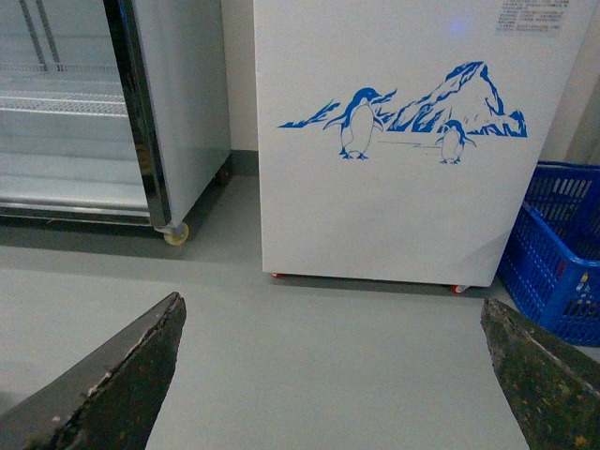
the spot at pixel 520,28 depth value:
55 centimeters
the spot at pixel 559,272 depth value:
70 centimeters
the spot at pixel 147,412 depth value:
8 centimeters
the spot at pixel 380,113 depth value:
63 centimeters
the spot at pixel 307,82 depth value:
62 centimeters
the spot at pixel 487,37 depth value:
56 centimeters
